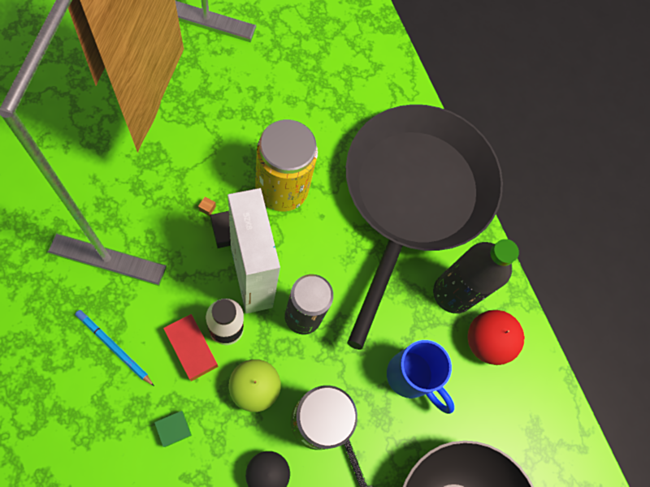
What's the camera's distance to the spot at pixel (x=216, y=424)? Measure in m. 0.848
Give me the depth of the jar near (x=285, y=164). Measure in m. 0.822
Find the distance between the spot at pixel (x=208, y=199) and the camera. Measure in m. 0.929
What's the distance to the pan near (x=419, y=188) from the camera position? Measure in m. 0.991
The spot at pixel (x=204, y=112) nearer to the lens than the can near (x=308, y=303)? Write 1 for yes and 0 for no. 0
Quick one: the spot at pixel (x=27, y=454) or the spot at pixel (x=223, y=18), which is farther out from the camera? spot at pixel (x=223, y=18)
